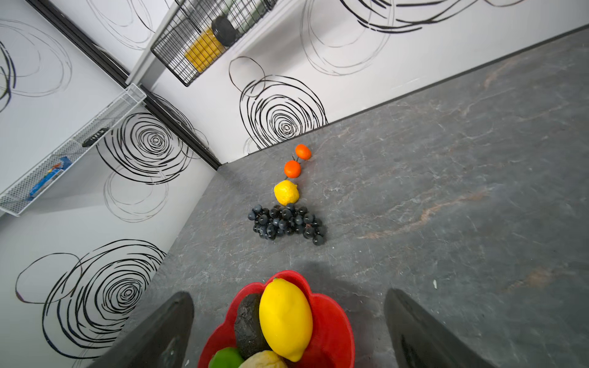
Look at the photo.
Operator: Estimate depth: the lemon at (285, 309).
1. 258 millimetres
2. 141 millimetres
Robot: 1
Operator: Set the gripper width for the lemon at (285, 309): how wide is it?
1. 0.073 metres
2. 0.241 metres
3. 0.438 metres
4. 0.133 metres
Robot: 1
